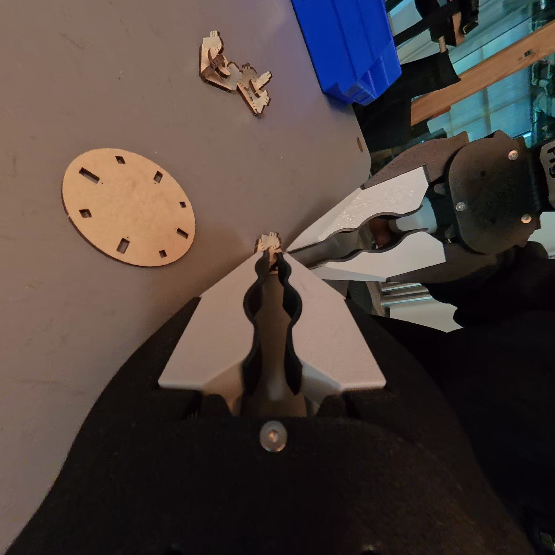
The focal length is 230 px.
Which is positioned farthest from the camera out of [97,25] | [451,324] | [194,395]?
[451,324]

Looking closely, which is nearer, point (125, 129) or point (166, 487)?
point (166, 487)

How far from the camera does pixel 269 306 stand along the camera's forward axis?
0.164m

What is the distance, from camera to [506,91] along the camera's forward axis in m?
4.402

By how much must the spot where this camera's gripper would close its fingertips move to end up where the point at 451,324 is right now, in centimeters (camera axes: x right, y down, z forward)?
(173.9, 48.1, 217.3)

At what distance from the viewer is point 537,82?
161.45 inches

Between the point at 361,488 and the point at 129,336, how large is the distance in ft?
0.299

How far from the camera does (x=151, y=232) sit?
4.16 inches

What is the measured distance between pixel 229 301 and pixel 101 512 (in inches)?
2.47

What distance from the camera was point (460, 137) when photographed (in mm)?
147

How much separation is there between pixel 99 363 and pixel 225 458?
65 millimetres

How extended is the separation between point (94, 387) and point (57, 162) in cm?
8.3

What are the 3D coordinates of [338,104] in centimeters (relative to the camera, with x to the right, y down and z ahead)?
(11.3, -32.1, 43.1)

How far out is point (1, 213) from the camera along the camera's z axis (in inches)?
2.84

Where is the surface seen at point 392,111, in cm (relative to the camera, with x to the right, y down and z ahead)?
(95.7, -137.4, 193.1)

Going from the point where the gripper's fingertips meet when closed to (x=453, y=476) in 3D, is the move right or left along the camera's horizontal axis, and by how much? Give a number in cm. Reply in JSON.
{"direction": "right", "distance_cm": 3.6}

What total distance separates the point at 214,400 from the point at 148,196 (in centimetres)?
9.5

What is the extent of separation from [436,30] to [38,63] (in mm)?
1900

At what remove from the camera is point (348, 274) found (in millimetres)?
161

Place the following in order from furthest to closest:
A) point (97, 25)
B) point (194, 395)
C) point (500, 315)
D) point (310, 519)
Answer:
1. point (500, 315)
2. point (97, 25)
3. point (194, 395)
4. point (310, 519)

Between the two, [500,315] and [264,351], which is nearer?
[264,351]

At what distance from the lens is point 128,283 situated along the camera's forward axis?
96mm

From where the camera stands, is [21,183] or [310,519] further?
[21,183]

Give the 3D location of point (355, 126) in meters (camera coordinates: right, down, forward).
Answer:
(0.171, -0.333, 0.512)

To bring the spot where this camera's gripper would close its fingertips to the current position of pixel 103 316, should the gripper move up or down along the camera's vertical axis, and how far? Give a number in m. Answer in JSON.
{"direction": "down", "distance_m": 0.029}

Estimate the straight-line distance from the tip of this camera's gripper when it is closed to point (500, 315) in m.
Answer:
0.269

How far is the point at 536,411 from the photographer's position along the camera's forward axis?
16.5cm
